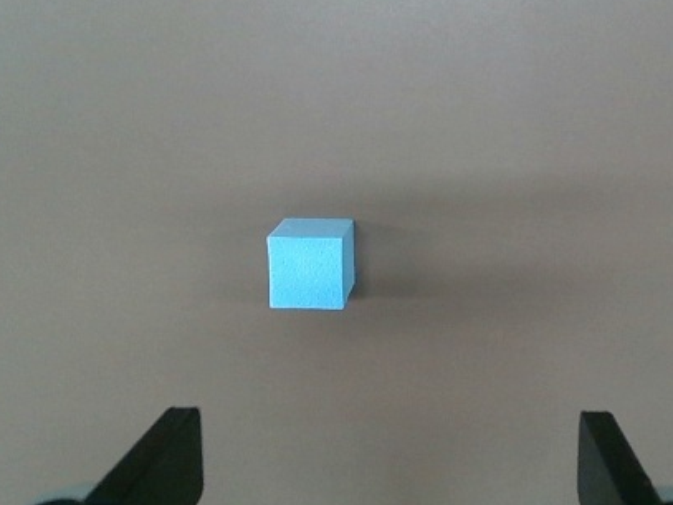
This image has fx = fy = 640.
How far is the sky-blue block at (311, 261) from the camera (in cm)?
53.2
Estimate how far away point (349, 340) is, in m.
0.58
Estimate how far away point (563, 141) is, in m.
0.54
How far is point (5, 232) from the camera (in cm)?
55.9
